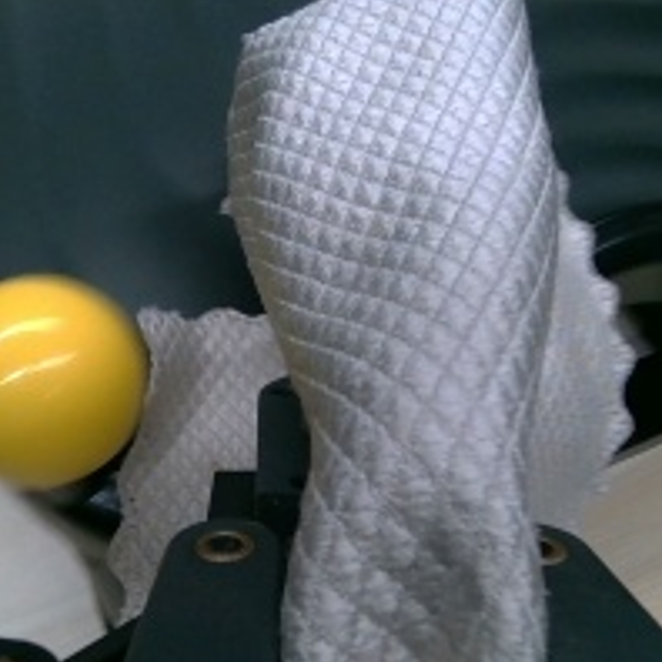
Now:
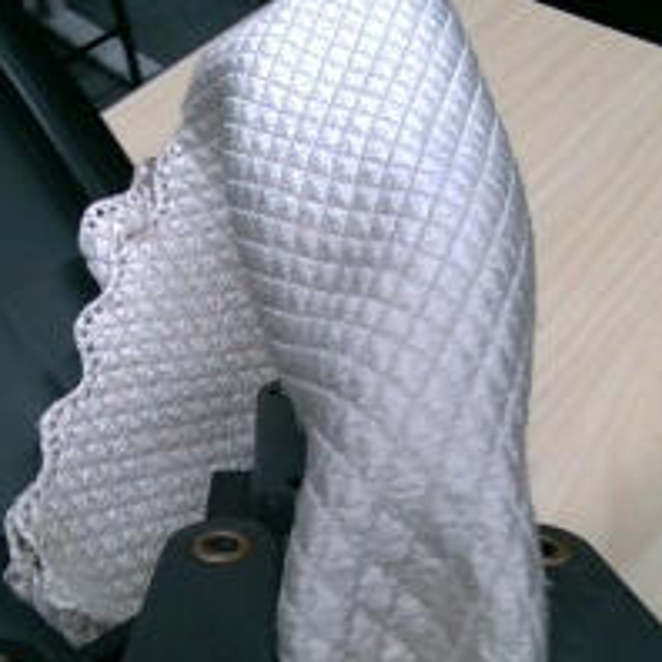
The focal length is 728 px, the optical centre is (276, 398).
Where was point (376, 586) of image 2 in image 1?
moved
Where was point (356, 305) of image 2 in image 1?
moved
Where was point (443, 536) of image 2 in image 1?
moved
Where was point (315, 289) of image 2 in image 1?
moved
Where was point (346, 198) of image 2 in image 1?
moved
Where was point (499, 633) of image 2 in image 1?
moved
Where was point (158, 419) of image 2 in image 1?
out of view
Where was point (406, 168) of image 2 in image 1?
moved
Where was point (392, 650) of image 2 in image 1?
moved
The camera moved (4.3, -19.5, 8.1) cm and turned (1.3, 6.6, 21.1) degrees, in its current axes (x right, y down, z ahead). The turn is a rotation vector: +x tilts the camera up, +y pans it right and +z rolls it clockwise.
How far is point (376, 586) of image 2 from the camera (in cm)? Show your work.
Same point in image 1: it moved, so can't triangulate
Depth ≈ 6.8 cm
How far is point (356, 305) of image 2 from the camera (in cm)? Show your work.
Same point in image 1: it moved, so can't triangulate
Depth ≈ 7.7 cm
